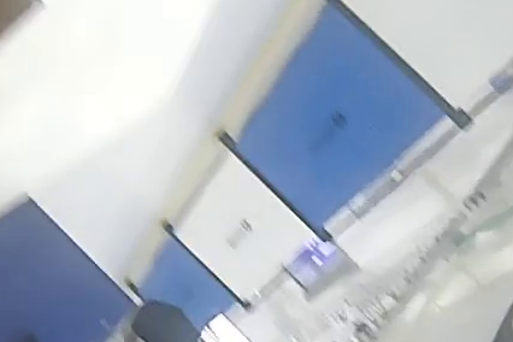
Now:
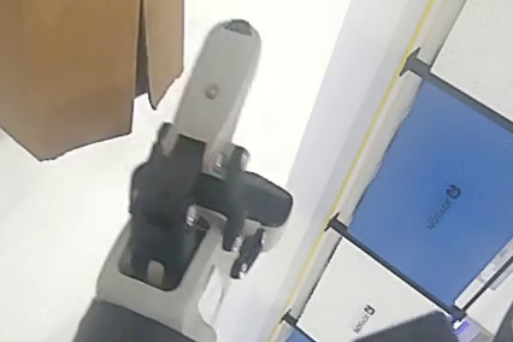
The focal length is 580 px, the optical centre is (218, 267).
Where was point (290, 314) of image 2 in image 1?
[168, 222]
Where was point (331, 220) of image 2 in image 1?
[220, 133]
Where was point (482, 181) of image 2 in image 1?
[366, 113]
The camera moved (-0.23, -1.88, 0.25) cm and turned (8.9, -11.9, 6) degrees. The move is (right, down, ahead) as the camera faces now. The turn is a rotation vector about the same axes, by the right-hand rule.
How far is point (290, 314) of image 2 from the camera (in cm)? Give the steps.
In image 1: (168, 222)
Lens distortion: small
Corrected for the turn = (168, 222) rotated by (-8.9, 11.9, -6) degrees = (289, 312)
Shift in y = 312 − 314 = -2 px, too small to triangulate
Depth ≈ 547.2 cm
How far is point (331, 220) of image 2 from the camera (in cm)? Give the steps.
In image 1: (220, 133)
Lens distortion: small
Corrected for the turn = (220, 133) rotated by (-8.9, 11.9, -6) degrees = (331, 218)
Shift in y = 218 − 220 = -2 px, too small to triangulate
Depth ≈ 444.3 cm
